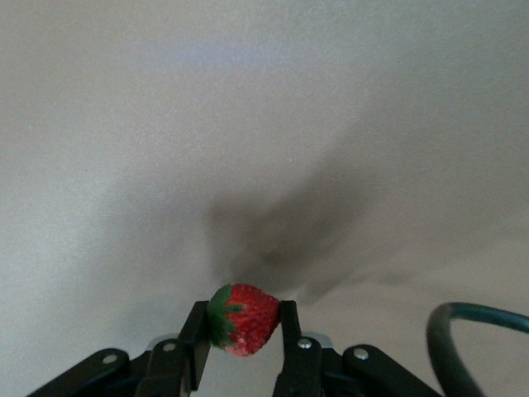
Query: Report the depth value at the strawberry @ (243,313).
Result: Around 14 cm
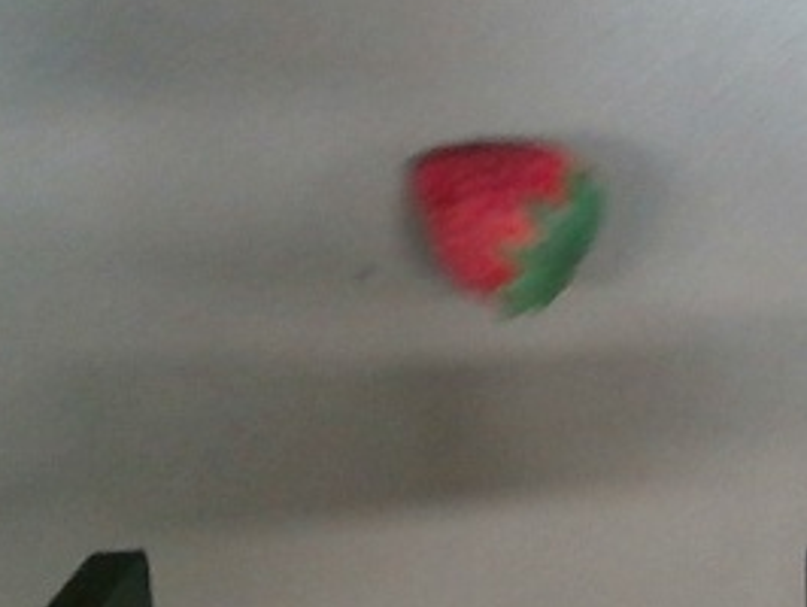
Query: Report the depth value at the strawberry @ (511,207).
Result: Around 21 cm
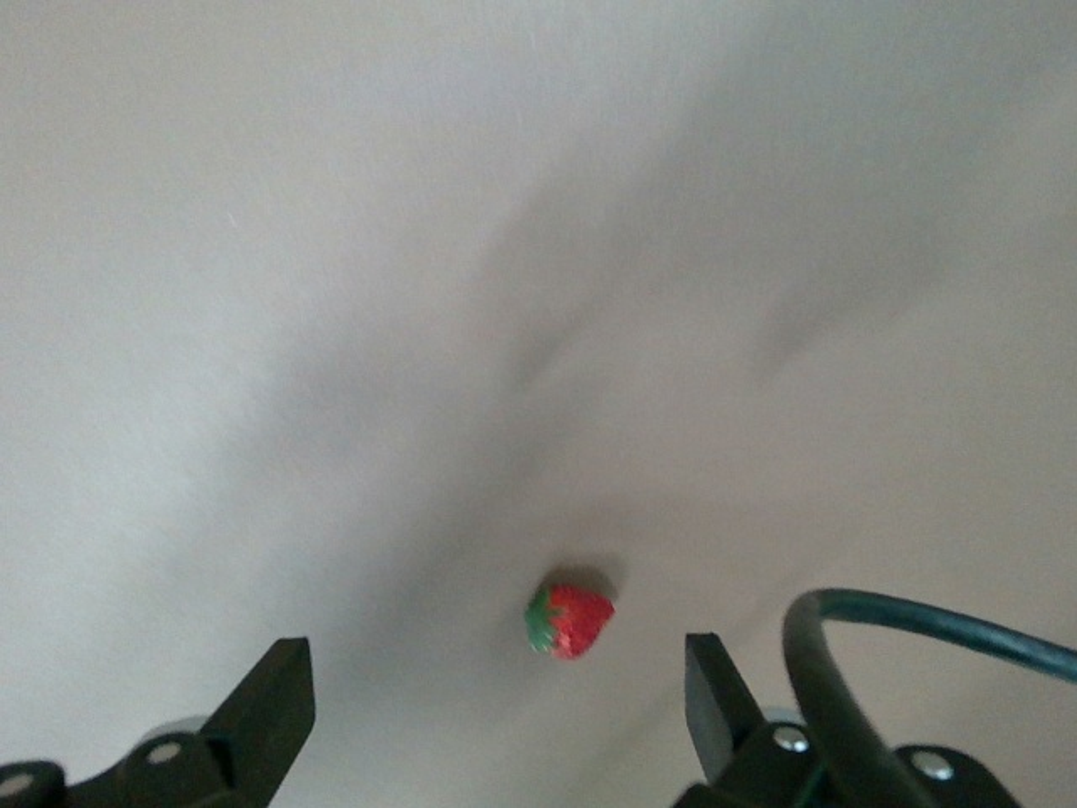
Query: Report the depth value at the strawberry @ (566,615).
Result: Around 28 cm
